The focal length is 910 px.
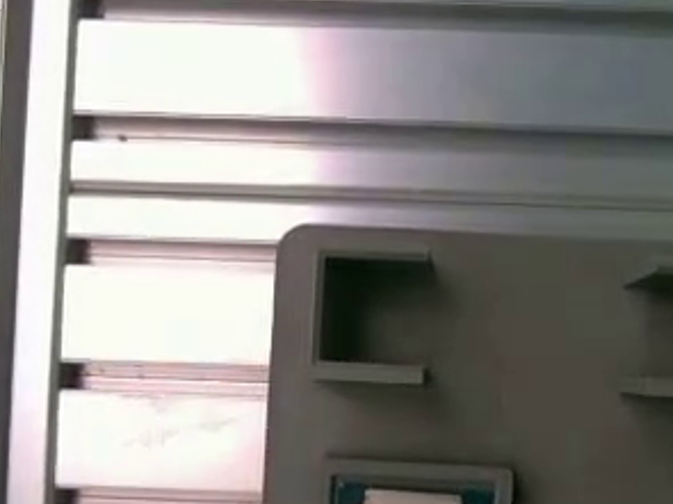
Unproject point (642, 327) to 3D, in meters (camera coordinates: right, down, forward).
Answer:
(0.094, 0.023, 0.272)

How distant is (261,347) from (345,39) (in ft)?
0.336

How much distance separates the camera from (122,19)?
0.308 metres

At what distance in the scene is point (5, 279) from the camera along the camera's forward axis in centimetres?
30.0

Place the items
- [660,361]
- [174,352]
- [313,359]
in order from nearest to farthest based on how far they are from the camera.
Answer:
[313,359]
[660,361]
[174,352]

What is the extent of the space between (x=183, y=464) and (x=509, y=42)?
0.170 meters

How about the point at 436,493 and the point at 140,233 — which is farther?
the point at 140,233

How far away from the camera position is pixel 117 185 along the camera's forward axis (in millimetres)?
302

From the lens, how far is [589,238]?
0.934 feet

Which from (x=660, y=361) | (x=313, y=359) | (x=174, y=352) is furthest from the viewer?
(x=174, y=352)

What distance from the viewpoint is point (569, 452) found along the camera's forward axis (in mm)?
270

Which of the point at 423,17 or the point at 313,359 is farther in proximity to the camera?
the point at 423,17

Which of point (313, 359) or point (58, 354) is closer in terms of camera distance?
point (313, 359)

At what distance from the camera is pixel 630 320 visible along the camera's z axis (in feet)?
0.895

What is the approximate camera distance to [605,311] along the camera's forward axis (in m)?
0.274

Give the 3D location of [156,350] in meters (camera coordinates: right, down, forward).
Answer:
(-0.057, 0.032, 0.293)

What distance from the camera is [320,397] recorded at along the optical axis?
27.9 cm

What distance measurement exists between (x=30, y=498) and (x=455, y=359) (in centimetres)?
14.1

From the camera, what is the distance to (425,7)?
0.978 feet

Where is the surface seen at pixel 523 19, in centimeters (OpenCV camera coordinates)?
(6.1, -7.5, 29.5)

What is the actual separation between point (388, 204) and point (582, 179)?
6.3cm

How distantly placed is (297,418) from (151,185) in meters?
0.089

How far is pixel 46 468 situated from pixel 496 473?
0.466 feet
